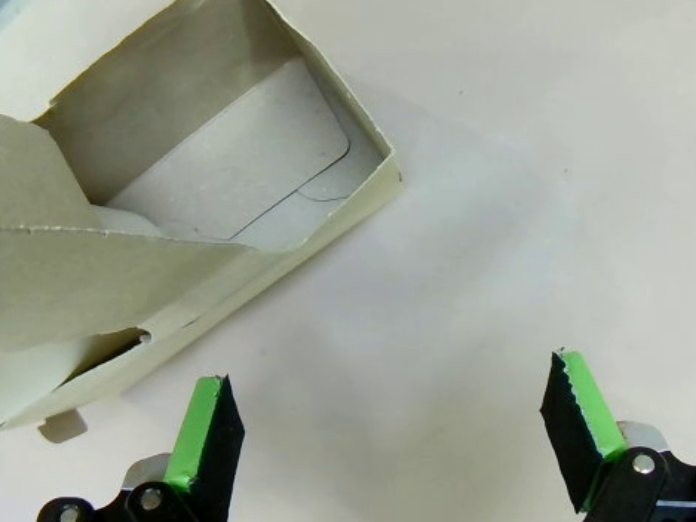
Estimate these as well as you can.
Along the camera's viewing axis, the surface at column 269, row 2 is 168 mm out.
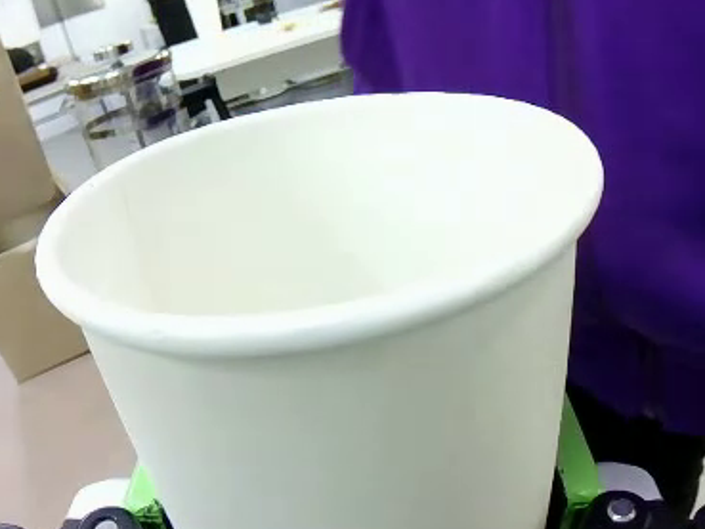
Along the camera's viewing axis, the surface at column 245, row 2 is 4806 mm out.
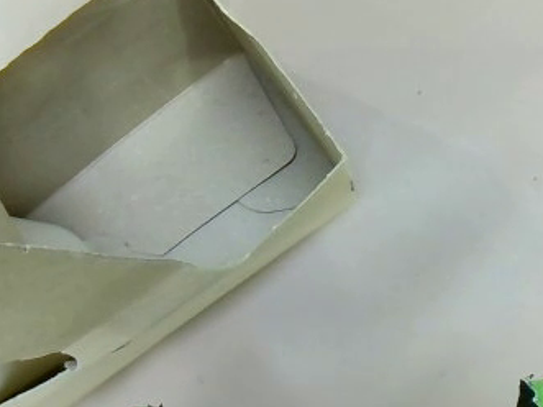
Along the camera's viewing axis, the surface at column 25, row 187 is 245 mm out.
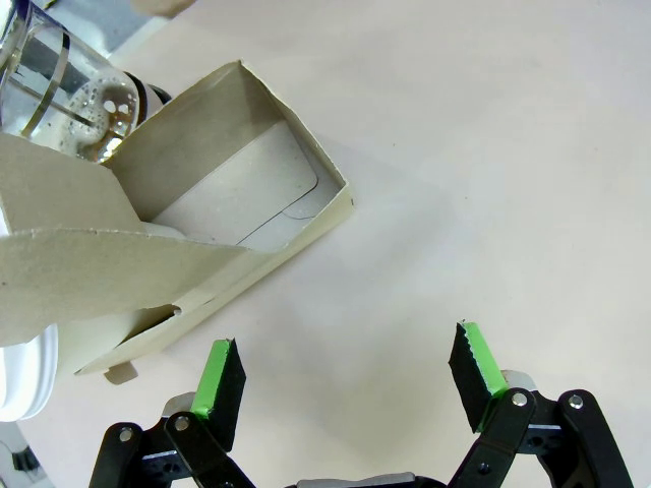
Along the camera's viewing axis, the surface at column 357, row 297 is 236 mm out.
